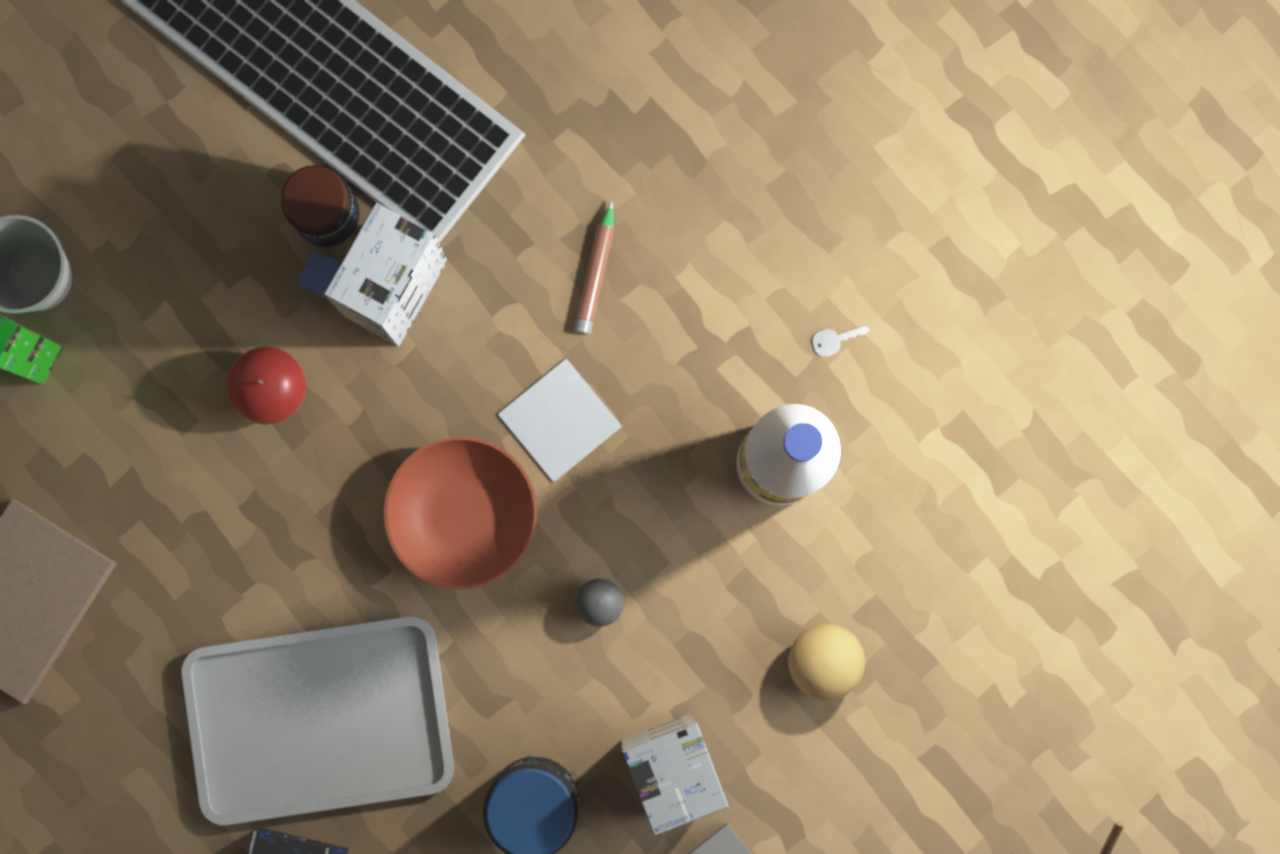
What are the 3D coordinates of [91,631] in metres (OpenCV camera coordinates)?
(-0.486, 0.181, 2.339)

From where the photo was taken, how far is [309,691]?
2335mm

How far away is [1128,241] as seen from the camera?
2.37 metres

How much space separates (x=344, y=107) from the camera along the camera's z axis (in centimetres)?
236.0

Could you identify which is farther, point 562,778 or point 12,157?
point 12,157

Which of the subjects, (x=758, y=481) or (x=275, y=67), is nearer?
(x=758, y=481)

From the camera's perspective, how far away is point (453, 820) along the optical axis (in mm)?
2332

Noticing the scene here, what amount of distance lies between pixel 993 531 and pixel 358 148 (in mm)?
661

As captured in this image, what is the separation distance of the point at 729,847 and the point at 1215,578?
0.49 meters

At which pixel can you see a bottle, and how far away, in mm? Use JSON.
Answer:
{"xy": [788, 455], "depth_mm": 2071}

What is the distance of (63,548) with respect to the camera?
2324 mm

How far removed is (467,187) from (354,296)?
206mm

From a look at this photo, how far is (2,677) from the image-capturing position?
2.32m

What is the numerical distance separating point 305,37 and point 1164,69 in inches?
30.43

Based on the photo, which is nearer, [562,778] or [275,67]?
[562,778]

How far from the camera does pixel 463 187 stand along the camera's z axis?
2.35 meters

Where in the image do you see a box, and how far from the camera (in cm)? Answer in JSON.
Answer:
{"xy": [41, 594], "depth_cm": 232.1}

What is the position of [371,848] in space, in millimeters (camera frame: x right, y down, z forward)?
(-237, 372, 2329)

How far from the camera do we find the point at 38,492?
234.7 centimetres
